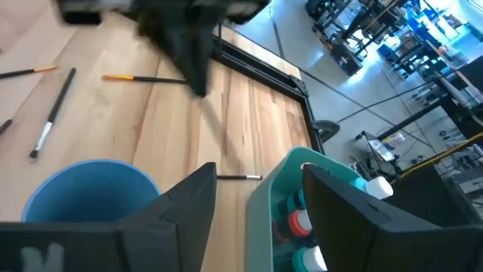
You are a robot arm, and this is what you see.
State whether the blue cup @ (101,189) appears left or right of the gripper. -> left
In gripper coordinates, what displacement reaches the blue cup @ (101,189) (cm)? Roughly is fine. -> left by 13, then down by 6, then forward by 8
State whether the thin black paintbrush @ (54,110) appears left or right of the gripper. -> left
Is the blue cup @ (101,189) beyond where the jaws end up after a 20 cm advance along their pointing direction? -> no
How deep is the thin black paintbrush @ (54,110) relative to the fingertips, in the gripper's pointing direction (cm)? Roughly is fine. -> 20
